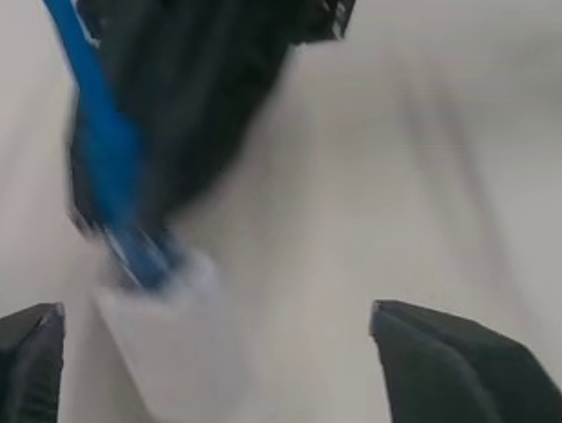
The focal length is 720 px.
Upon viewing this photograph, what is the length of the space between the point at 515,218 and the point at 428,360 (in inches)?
8.67

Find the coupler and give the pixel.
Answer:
(174,351)

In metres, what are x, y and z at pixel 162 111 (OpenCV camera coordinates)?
(-0.022, -0.019, 0.134)

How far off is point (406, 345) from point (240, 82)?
0.241 feet

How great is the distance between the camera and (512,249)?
0.919 ft

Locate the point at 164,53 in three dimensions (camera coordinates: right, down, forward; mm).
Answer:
(-23, -31, 141)

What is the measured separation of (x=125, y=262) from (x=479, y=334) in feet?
0.19

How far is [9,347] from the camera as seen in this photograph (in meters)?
0.07

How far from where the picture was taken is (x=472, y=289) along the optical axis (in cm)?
26.3

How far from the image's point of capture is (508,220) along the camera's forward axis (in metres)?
0.29

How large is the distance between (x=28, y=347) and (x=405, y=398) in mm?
47

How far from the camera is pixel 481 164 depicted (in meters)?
0.32

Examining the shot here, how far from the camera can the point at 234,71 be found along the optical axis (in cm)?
14.6

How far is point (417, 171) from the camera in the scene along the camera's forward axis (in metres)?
0.32

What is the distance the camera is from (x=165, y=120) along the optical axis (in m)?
0.13
